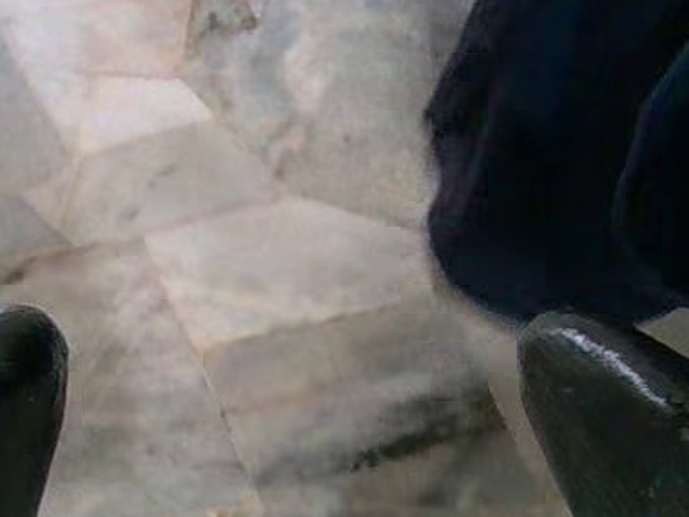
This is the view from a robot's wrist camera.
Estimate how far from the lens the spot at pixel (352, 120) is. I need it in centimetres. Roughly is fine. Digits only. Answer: 91
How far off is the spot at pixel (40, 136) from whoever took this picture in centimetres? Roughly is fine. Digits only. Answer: 85
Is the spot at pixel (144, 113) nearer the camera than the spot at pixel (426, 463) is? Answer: nope
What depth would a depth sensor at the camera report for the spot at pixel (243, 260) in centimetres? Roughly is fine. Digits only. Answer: 82
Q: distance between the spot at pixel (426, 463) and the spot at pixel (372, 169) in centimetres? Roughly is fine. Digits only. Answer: 34
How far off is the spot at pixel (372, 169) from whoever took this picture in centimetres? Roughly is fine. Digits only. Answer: 89
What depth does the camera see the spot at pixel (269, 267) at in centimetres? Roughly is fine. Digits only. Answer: 82
